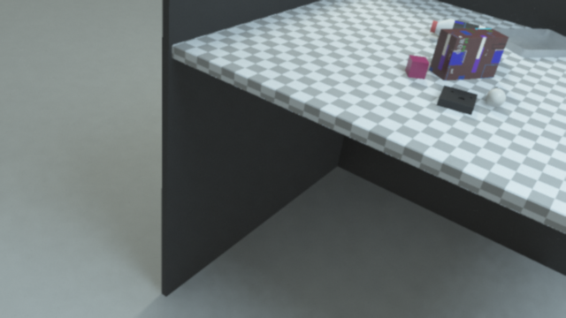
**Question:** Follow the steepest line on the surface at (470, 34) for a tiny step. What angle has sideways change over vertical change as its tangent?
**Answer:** 88°

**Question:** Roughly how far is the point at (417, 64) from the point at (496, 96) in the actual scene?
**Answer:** 0.175 m

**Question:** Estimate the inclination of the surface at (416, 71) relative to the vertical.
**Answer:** 0°

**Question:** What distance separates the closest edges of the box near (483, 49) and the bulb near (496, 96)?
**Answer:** 0.088 m

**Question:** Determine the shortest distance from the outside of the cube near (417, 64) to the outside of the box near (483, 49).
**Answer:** 0.026 m

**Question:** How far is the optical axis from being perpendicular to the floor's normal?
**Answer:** 32°

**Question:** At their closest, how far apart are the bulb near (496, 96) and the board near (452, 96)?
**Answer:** 0.016 m

